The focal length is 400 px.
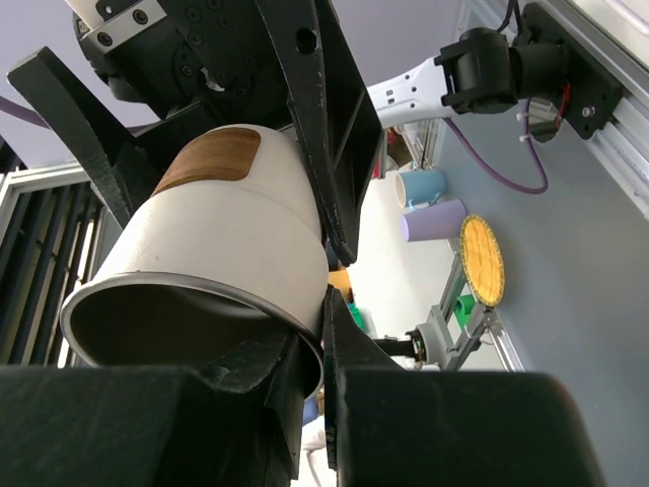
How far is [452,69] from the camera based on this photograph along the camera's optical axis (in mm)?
450

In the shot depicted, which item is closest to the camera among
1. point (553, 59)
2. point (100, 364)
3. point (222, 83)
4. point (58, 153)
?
point (100, 364)

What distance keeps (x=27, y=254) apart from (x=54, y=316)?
0.467 m

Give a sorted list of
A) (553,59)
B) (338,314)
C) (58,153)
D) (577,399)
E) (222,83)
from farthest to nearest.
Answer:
(58,153)
(577,399)
(553,59)
(222,83)
(338,314)

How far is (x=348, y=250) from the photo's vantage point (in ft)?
0.489

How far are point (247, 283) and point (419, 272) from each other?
4.013 feet

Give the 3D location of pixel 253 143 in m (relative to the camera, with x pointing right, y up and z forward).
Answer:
(-0.028, 0.035, 0.141)

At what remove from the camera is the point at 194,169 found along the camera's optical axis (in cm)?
12.8

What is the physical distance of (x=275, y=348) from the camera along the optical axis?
0.085m

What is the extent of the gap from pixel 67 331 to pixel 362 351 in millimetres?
90

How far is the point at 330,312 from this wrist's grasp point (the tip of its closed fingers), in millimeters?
41

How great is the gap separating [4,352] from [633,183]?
3.073 meters

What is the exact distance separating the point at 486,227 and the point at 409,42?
0.373m

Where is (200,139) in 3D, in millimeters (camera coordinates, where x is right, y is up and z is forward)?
(-48, 38, 146)

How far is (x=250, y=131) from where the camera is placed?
0.147 m

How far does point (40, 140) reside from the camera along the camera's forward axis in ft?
2.447

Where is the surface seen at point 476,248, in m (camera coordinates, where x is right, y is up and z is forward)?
(0.290, -0.013, 0.800)

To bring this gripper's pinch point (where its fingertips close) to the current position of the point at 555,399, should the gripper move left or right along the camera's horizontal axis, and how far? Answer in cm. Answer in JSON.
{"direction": "right", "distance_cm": 2.3}

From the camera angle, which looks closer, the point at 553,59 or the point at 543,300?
the point at 553,59

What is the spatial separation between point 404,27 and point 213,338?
28.46 inches

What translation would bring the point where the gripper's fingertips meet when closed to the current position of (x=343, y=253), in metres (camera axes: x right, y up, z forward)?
(0.009, 0.014, 0.000)

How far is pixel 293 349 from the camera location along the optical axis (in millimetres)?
85

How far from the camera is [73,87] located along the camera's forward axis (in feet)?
0.544

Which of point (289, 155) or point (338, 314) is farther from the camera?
point (289, 155)

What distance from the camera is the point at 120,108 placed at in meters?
0.733

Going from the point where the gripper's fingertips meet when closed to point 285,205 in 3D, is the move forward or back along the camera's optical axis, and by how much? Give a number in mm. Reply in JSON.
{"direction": "back", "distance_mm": 22}

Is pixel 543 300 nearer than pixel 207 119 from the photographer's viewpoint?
No
